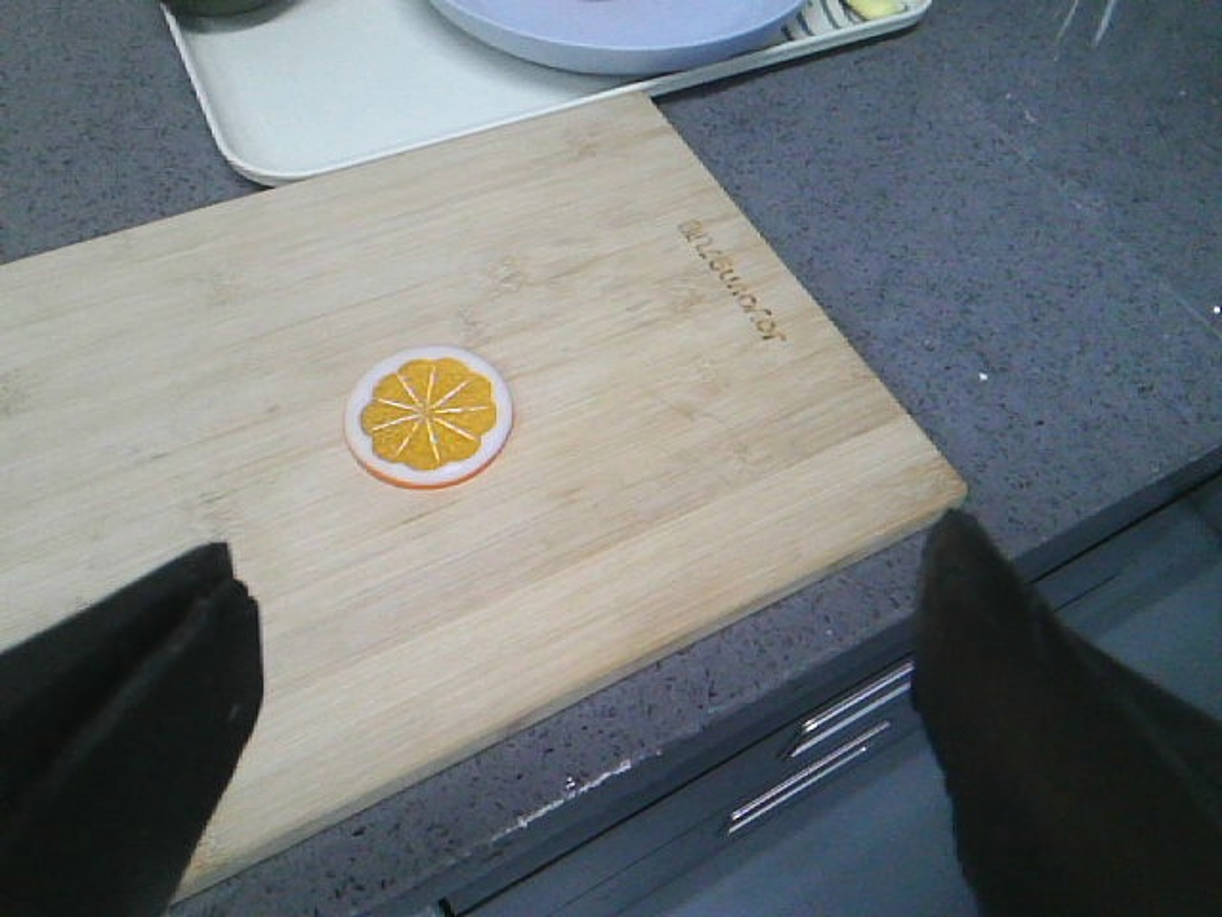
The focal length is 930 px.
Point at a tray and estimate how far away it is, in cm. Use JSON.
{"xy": [312, 86], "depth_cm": 44.3}
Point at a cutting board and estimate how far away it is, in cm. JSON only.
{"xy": [707, 453], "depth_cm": 32.7}
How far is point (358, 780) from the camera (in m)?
0.260
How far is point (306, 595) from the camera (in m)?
0.287
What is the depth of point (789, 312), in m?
0.365
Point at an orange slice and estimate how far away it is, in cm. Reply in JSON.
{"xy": [430, 411], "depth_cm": 32.4}
